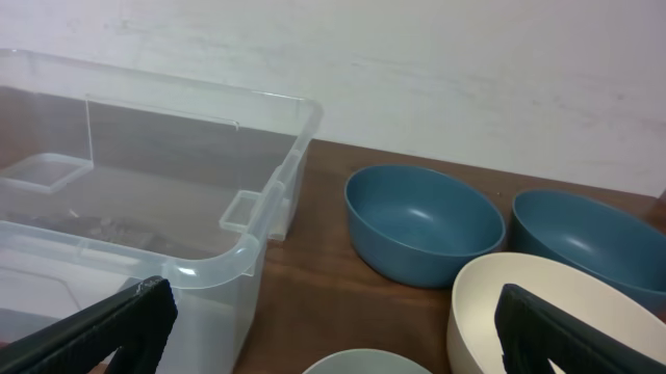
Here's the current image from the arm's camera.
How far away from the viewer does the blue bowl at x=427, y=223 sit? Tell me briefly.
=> Roughly 41.6 cm from the viewpoint.
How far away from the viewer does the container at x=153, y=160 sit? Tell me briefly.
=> Roughly 43.1 cm from the viewpoint.
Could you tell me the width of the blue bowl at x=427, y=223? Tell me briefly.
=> About 15.7 cm across.
